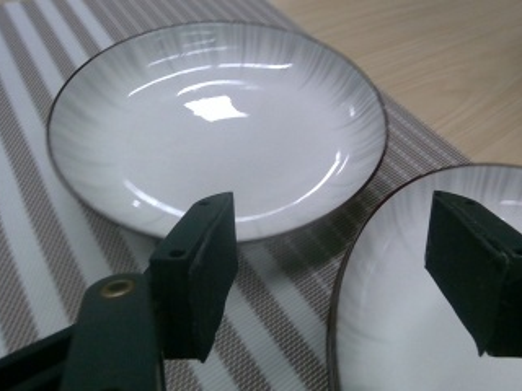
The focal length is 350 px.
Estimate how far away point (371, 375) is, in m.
0.132
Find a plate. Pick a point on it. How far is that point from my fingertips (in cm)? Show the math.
Where the fingertips would meet: pixel (329, 218), depth: about 11.4 cm
Plate: pixel (211, 109), depth: about 24.0 cm
Forward = object depth - fingertip depth = 24.0 - 11.4 = 12.6 cm
Right of the fingertips: about -6.9 cm
Down from the fingertips: about -6.5 cm
Total distance = sqrt(forward^2 + right^2 + down^2) = sqrt(12.6^2 + (-6.9)^2 + (-6.5)^2) = 15.8 cm
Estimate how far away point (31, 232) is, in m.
0.177
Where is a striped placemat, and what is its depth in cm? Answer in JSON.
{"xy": [38, 246], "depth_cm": 17.3}
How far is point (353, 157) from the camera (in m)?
0.209
